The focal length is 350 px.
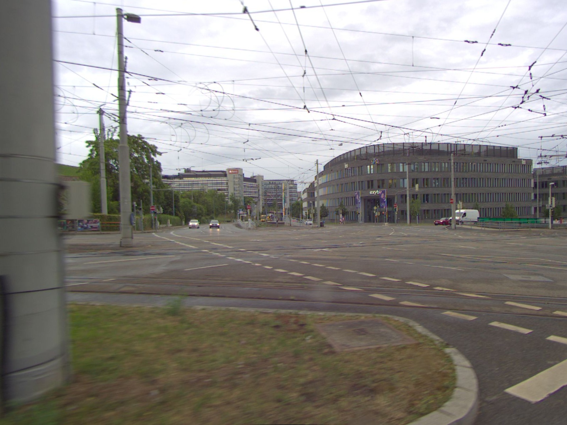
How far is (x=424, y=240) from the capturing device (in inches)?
759

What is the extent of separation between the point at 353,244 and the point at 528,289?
33.4 ft

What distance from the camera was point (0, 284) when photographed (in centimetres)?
736

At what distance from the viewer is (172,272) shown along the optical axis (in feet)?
28.9

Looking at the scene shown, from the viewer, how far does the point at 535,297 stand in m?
6.36

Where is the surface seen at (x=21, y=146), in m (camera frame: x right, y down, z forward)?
(-1.83, -0.44, 2.49)

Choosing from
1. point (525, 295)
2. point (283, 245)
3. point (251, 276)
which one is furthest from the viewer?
point (283, 245)

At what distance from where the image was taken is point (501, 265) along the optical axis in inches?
418

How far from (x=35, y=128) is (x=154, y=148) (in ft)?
208

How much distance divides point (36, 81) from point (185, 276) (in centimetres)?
613

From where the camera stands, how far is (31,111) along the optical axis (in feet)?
8.31

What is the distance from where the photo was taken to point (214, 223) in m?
63.1

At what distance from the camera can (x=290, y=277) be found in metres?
8.04

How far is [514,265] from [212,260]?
9.47 meters

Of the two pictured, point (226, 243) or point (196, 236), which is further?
point (196, 236)

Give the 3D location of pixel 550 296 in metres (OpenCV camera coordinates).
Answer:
(4.99, 1.52, 6.40)

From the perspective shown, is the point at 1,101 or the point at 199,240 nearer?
the point at 1,101

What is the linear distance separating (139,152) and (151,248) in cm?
4964

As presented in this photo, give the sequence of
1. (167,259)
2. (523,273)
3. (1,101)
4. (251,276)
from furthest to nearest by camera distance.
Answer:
(167,259) → (523,273) → (251,276) → (1,101)

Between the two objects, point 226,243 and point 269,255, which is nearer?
point 269,255

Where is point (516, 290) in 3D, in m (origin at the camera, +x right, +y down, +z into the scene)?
(4.60, 1.49, 6.77)

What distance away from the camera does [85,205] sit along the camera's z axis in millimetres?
2720

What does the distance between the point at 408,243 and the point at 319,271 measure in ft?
32.1
